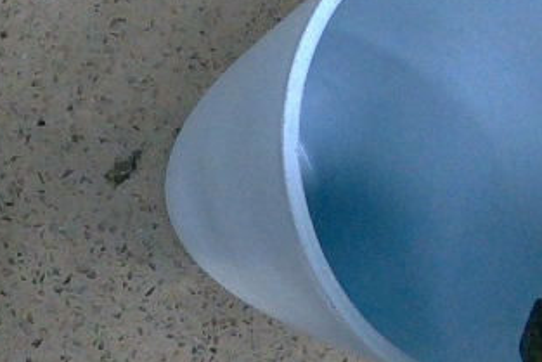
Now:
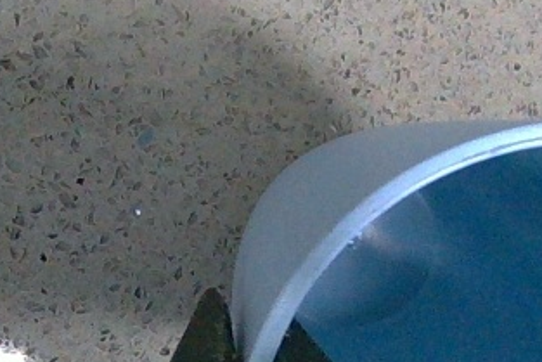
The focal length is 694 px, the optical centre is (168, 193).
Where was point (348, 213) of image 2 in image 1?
moved
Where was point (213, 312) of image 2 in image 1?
on the gripper
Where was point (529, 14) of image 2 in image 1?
out of view
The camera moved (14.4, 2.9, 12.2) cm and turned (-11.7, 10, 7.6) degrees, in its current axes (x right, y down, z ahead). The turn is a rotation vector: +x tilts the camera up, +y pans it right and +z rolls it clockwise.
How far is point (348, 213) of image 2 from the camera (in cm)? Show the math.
Match in image 1: it moved, so can't triangulate
Depth ≈ 7.6 cm
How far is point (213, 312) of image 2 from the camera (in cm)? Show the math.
Match in image 1: it moves with the camera, so can't triangulate
Depth ≈ 9.2 cm
